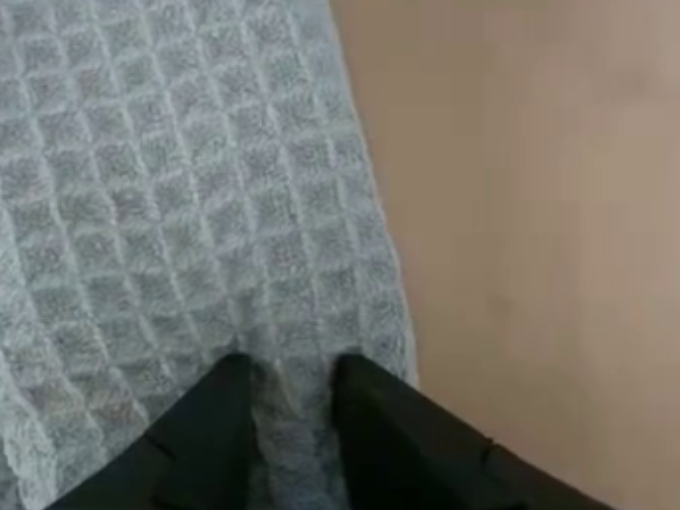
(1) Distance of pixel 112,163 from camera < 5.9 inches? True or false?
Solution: true
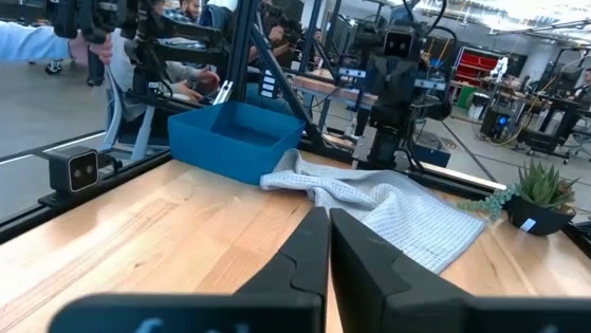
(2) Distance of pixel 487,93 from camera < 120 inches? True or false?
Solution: false
